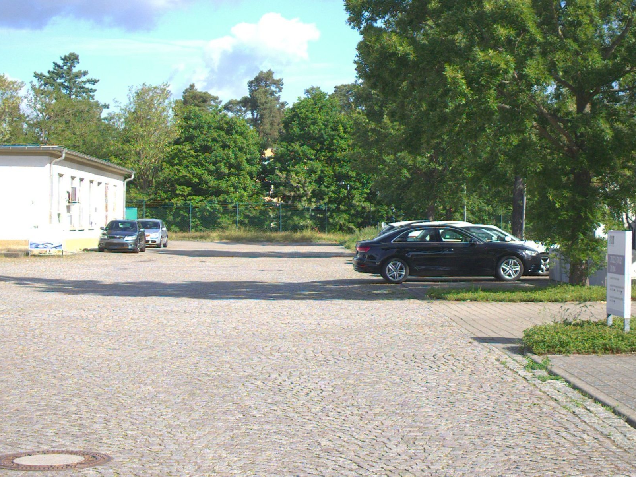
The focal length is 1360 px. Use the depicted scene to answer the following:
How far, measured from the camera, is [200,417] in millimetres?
10747

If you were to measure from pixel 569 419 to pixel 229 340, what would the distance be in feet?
25.2

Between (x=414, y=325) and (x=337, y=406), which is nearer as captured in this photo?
(x=337, y=406)

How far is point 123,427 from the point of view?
399 inches

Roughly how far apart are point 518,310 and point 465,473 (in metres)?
15.5

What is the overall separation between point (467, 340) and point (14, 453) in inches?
383

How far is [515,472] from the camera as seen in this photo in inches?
331

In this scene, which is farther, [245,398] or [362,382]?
[362,382]

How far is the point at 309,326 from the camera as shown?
19.9 meters

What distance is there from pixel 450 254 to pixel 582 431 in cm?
2341

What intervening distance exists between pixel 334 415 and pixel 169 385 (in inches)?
91.2

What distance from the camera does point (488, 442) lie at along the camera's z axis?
9.59m

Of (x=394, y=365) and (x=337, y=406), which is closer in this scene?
(x=337, y=406)

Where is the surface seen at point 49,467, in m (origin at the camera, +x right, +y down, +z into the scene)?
(-1.70, 1.44, 8.62)

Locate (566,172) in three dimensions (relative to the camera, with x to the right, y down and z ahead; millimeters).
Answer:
(4748, -1245, 26056)

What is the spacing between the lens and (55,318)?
822 inches

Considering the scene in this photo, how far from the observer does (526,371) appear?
1405 centimetres

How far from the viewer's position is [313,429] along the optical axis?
404 inches

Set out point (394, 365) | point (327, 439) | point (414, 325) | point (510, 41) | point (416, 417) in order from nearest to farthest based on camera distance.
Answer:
point (327, 439) → point (416, 417) → point (394, 365) → point (414, 325) → point (510, 41)

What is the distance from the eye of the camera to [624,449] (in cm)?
945

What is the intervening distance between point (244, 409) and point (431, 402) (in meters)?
1.62

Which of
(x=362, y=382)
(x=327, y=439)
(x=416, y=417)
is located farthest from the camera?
(x=362, y=382)

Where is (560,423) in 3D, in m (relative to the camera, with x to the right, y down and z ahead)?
(1.86, 1.42, 10.51)
